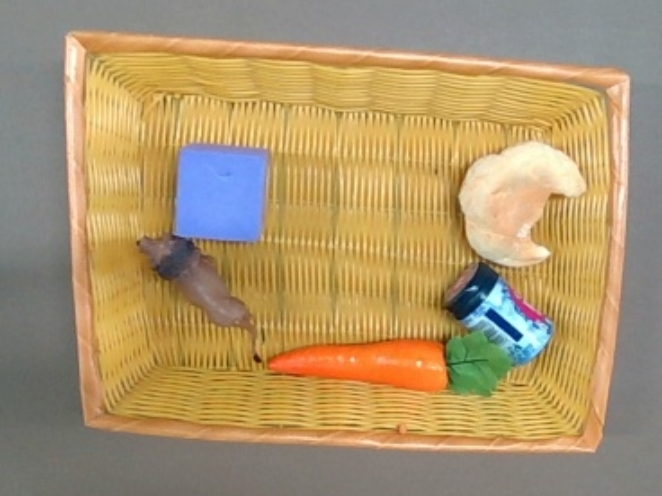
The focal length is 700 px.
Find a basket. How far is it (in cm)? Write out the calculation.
Pixel: (373, 135)
Edges: (72, 230), (621, 267)
Apparent size = √((621 − 72)² + (267 − 230)²) = 550 px
True size ≈ 38.9 cm
Depth = focal length × true size ÷ apparent size = 700 × 38.9 ÷ 550 = 49.5 cm
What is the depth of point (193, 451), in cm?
57.4
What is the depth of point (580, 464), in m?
0.59
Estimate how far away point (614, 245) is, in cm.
50.4
